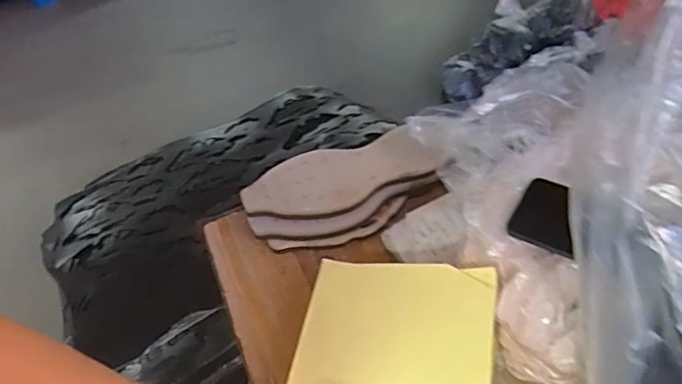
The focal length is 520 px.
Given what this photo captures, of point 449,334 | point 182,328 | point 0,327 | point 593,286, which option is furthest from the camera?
point 182,328

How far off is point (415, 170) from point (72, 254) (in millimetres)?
834

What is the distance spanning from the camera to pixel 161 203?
4.017 ft

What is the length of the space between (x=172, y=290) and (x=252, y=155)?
1.325 ft

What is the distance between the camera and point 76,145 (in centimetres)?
203.5

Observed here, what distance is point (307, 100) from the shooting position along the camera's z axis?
4.586 feet

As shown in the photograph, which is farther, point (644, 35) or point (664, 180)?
point (664, 180)

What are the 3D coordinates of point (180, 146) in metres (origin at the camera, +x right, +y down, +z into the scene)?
(-0.427, -0.121, 1.377)

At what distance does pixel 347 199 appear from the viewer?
0.641 m

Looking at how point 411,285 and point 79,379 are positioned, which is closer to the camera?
point 79,379

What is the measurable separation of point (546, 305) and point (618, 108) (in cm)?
26.5

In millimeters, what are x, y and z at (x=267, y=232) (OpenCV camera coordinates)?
(-94, 52, 660)

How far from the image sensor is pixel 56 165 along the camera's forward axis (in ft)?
6.810

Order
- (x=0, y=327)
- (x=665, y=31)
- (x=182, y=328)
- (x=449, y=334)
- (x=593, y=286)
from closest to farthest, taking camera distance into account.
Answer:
(x=665, y=31) → (x=593, y=286) → (x=0, y=327) → (x=449, y=334) → (x=182, y=328)

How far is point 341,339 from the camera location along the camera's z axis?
1.732 ft

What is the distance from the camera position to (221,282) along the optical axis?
657 millimetres

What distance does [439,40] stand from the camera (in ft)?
7.086

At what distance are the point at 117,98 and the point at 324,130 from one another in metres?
1.020

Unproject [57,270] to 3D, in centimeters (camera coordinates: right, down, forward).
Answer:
(-62.6, 17.4, 114.5)

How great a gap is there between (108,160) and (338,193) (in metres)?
1.612

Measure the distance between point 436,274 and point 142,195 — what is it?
0.920 metres

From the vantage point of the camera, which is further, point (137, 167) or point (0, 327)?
point (137, 167)

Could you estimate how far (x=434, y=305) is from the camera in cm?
50.9
